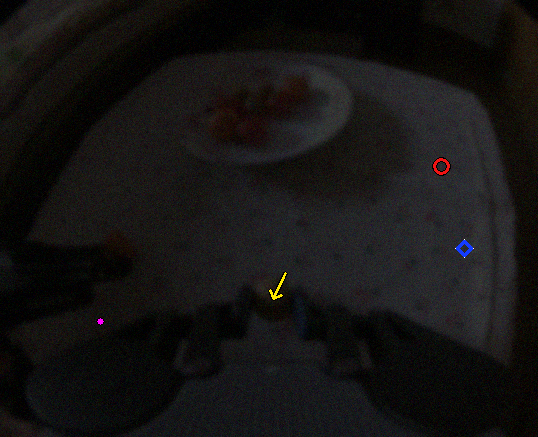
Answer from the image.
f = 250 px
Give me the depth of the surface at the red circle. 20.7 cm
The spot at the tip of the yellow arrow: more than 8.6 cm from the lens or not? yes
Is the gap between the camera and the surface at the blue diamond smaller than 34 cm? yes
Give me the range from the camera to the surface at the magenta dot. 19.3 cm
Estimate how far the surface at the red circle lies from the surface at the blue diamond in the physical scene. 9.0 cm
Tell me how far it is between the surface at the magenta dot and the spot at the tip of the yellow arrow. 18.6 cm
